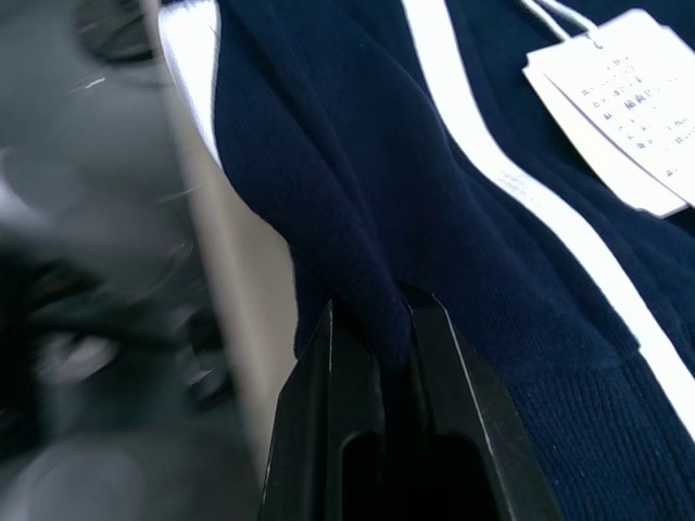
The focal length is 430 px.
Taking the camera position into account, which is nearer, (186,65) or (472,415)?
(472,415)

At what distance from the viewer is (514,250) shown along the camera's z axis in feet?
0.352

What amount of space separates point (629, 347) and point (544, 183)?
5.2 centimetres

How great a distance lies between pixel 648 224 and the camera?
0.393ft

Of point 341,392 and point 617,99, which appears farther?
point 617,99

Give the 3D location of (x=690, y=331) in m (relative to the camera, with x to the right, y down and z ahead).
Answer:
(0.087, 0.018, 0.105)

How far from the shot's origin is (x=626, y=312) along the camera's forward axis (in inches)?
3.97

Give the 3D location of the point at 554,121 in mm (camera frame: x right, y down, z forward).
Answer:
(68, -45, 137)

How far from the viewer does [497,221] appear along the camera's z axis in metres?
0.114

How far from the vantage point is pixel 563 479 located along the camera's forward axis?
81 millimetres

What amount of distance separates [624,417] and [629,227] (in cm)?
5.5

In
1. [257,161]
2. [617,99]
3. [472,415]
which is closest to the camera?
[472,415]

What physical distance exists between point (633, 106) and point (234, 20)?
12.7 cm

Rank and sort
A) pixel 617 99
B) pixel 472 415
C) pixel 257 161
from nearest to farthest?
pixel 472 415
pixel 257 161
pixel 617 99

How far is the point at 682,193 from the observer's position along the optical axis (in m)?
0.128

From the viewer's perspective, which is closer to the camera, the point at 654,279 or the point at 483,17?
the point at 654,279

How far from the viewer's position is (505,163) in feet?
0.415

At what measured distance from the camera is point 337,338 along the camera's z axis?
69mm

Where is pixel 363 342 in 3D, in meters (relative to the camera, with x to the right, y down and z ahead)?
(0.003, 0.013, 0.069)

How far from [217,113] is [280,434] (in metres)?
0.076

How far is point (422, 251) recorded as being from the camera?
104 millimetres

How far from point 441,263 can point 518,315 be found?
0.84 inches
